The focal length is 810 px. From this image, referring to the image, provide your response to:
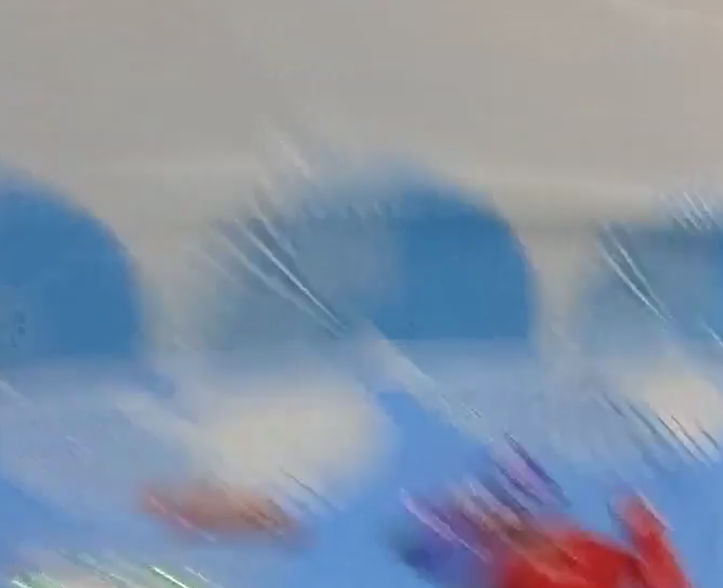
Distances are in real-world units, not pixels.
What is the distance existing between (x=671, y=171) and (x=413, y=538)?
43.4 centimetres

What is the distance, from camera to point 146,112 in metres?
0.56

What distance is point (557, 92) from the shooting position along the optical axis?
2.130 feet

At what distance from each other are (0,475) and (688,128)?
62.5cm

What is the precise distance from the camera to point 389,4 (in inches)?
23.88

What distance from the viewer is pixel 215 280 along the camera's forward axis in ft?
1.93

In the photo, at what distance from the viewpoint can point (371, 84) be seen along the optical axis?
608 mm

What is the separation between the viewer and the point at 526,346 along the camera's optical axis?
661 mm

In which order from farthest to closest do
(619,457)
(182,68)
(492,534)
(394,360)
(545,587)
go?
1. (394,360)
2. (182,68)
3. (619,457)
4. (492,534)
5. (545,587)

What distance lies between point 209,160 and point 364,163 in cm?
11.5

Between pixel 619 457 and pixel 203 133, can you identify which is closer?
pixel 619 457

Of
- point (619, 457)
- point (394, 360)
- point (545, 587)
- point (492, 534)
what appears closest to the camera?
point (545, 587)

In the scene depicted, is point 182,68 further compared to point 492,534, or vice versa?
point 182,68

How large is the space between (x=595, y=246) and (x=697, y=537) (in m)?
0.29

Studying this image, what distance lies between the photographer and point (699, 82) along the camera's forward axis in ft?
2.25

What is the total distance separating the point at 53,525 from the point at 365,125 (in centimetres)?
36.5

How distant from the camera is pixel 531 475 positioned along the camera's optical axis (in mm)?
493

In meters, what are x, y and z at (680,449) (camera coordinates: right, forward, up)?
(0.226, 0.534, -0.099)

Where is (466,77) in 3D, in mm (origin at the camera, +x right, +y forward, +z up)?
(85, 628, 174)

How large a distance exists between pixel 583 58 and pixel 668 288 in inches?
8.28

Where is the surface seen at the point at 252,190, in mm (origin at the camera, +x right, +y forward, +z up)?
(-78, 590, 77)

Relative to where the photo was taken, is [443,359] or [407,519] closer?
[407,519]

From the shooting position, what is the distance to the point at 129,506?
0.44 meters
